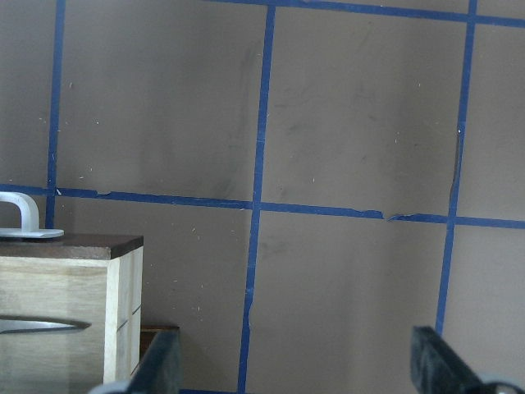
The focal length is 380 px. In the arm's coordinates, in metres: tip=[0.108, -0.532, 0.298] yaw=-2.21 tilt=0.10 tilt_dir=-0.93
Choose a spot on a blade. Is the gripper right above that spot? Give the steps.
Blade: pixel (41, 326)
Where the gripper would land: (269, 243)
Offset right in the image: about -0.209 m
Offset up in the image: about -0.053 m
Image right, in the arm's axes = (cos(yaw), sin(yaw)) = (cos(-2.21), sin(-2.21)) = (-0.597, -0.803)
Image up, in the arm's axes = (-sin(yaw), cos(yaw)) = (0.803, -0.597)
Move = offset right * image right + offset up * image up = -0.209 * (-0.597, -0.803) + (-0.053) * (0.803, -0.597) = (0.082, 0.199) m
New position = tip + move = (0.108, -0.532) + (0.082, 0.199) = (0.190, -0.333) m
Distance to move = sqrt(0.082^2 + 0.199^2) = 0.215 m
Lined up (within 0.02 m)? 0.215 >= 0.02, so no
